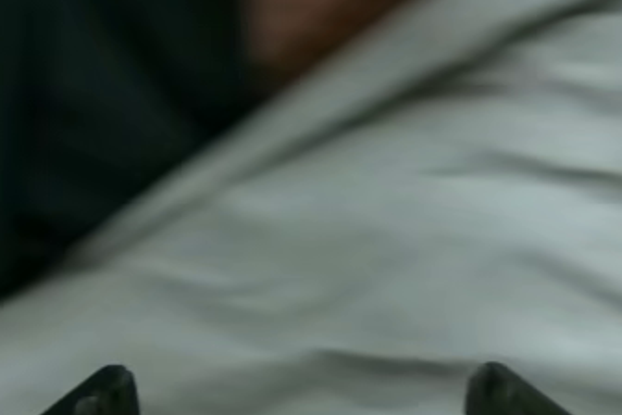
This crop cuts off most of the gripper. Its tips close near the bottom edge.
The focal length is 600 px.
Compared with the jaws, the black garment at (84,82) is off to the left.
The gripper, to aim squarely at the black garment at (84,82), must move in the image up.
